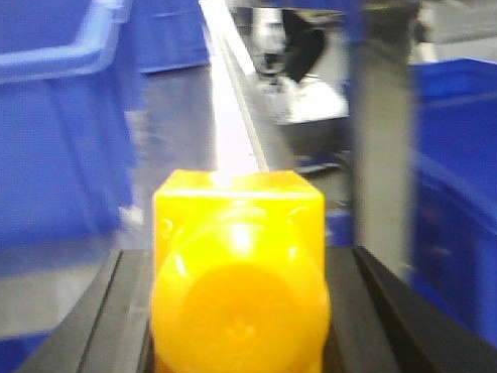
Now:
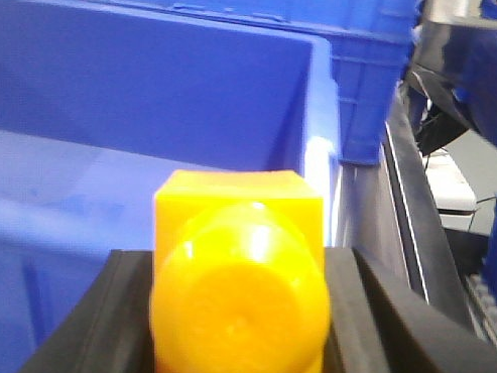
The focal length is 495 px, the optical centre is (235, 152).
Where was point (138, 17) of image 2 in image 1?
out of view
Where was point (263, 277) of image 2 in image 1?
moved
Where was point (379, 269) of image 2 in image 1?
on the gripper
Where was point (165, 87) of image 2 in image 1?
[10, 37]
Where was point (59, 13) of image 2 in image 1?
out of view
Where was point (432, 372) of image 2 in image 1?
on the gripper
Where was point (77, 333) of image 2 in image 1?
on the gripper
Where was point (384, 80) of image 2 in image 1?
out of view
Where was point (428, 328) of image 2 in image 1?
on the gripper
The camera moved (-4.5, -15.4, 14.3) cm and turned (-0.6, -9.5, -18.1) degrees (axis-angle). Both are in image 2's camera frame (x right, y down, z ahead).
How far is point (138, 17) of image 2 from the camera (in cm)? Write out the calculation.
Match in image 1: out of view, so can't triangulate
Depth ≈ 51.9 cm
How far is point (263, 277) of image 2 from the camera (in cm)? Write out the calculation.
Match in image 1: it moved, so can't triangulate
Depth ≈ 7.5 cm
